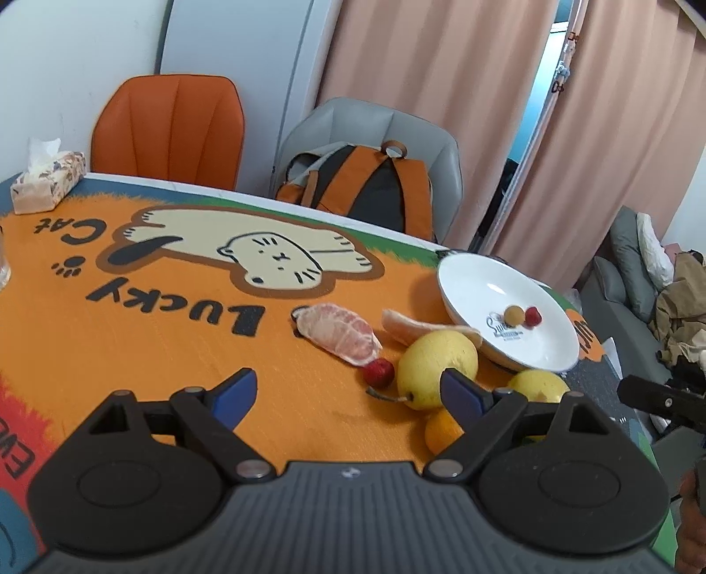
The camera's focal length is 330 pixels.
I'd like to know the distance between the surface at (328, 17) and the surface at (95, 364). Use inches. Close to 45 in.
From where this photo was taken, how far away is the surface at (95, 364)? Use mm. Approximately 198 mm.
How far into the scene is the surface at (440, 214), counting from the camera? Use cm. Roughly 76 cm from the viewpoint.
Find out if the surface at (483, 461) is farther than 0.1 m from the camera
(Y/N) N
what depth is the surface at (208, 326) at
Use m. Around 0.27 m.
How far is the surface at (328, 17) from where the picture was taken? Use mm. 792 mm or so.
